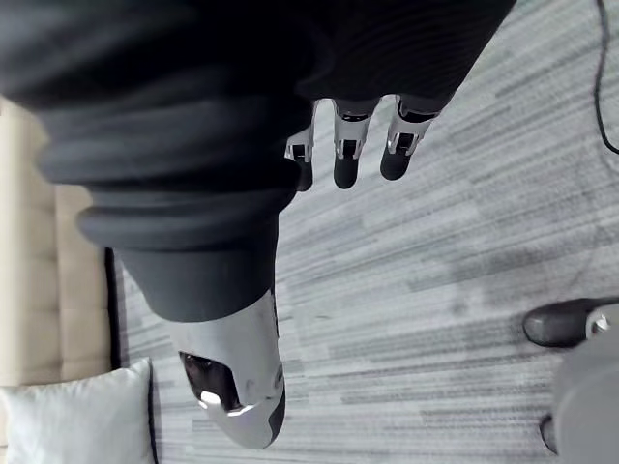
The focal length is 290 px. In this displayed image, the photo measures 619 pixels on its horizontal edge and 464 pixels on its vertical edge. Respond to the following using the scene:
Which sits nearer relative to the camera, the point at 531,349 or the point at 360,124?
the point at 360,124

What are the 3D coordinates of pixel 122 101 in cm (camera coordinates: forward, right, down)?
(4.8, -3.0, -2.3)

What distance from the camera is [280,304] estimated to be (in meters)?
0.80

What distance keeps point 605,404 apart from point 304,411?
657 millimetres

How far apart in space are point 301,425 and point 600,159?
0.81 meters

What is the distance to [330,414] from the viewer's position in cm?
68.3

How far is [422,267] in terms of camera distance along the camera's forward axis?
0.60m

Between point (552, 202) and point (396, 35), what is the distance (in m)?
0.60

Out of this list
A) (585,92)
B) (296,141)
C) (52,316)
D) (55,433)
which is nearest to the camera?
(296,141)

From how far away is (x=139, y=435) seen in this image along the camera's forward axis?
0.96 m

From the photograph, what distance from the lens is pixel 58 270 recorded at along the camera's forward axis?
1118 mm

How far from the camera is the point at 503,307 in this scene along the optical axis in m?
0.52

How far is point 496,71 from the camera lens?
56.4 cm

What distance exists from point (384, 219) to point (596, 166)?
0.36 m

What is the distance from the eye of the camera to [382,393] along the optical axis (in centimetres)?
62.2

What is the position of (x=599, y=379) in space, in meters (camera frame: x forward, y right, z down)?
(0.185, 0.193, 0.088)

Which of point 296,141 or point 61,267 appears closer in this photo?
point 296,141

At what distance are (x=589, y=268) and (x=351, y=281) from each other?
41.2cm

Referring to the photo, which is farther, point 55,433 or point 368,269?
point 55,433

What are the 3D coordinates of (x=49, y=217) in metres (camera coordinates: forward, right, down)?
(1.165, -1.010, -0.104)

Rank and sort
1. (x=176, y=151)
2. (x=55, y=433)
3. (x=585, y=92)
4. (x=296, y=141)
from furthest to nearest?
(x=55, y=433), (x=585, y=92), (x=296, y=141), (x=176, y=151)

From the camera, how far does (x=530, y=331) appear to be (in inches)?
19.37

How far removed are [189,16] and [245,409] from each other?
8.1 cm
